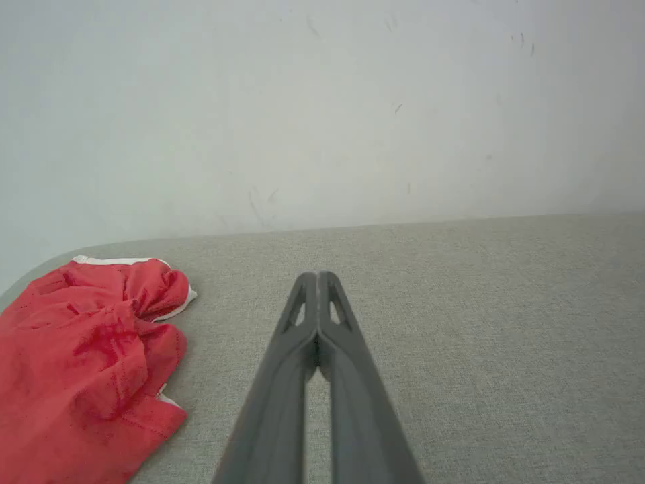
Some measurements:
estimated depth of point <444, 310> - 28.8 cm
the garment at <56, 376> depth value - 21.2 cm
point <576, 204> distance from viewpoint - 57.0 cm
